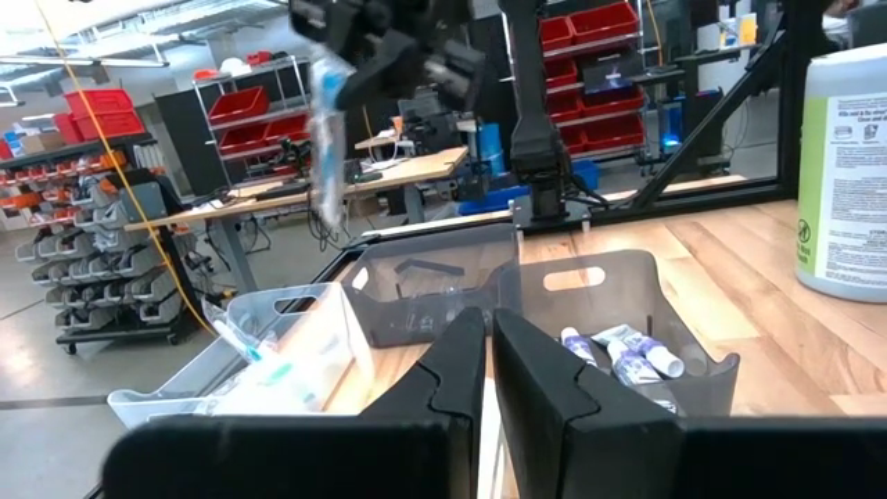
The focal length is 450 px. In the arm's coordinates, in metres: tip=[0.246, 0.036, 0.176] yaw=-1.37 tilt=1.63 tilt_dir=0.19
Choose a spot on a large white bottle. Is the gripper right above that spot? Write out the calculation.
Large white bottle: pixel (841, 175)
Spot straight below the gripper: below the image
Gap right in the image ≈ 0.323 m
Gap up in the image ≈ 0.285 m
Image right, in the arm's axes = (cos(yaw), sin(yaw)) = (cos(-1.37), sin(-1.37)) = (0.199, -0.980)
Image up, in the arm's axes = (-sin(yaw), cos(yaw)) = (0.980, 0.199)
Move = gap right × image right + gap up × image up = 0.323 × (0.199, -0.980) + 0.285 × (0.980, 0.199) = (0.344, -0.260) m
New position = tip + move = (0.246, 0.036) + (0.344, -0.260) = (0.590, -0.224) m
Distance to move = √(0.344² + (-0.260)²) = 0.431 m
Lined up (within 0.02 m)? 0.431 ≥ 0.02, so no
